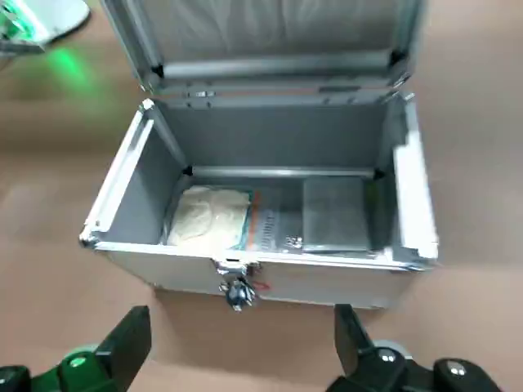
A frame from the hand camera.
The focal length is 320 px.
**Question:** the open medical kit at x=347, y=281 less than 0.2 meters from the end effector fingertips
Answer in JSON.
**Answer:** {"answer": true}

